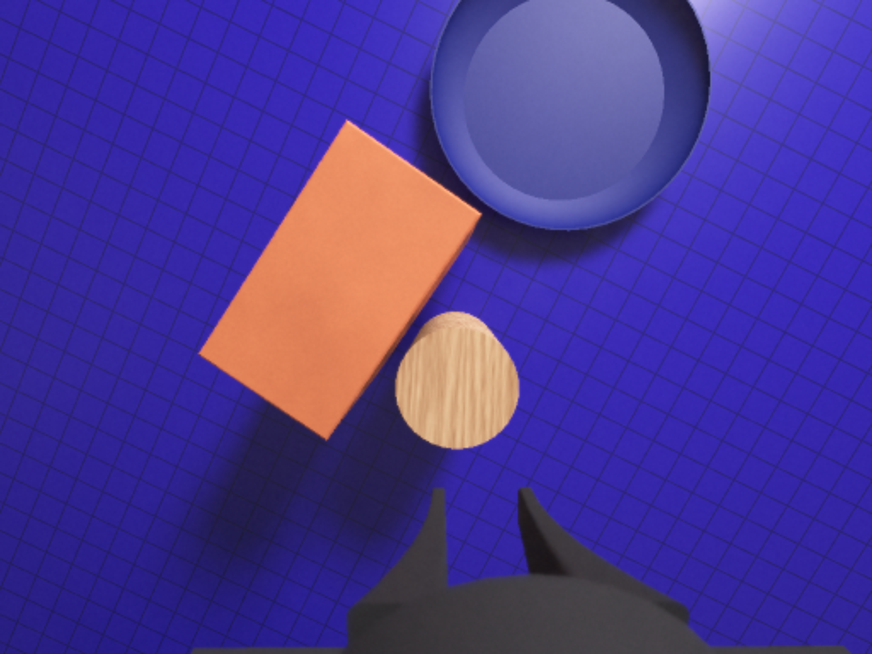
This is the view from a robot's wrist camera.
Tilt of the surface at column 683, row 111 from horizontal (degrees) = 35
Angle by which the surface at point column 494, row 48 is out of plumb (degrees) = 90
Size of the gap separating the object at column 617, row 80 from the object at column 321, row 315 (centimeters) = 2
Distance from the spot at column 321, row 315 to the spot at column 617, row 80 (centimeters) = 21
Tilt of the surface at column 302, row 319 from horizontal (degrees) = 0
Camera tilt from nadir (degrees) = 6
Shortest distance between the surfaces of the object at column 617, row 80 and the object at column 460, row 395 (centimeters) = 6
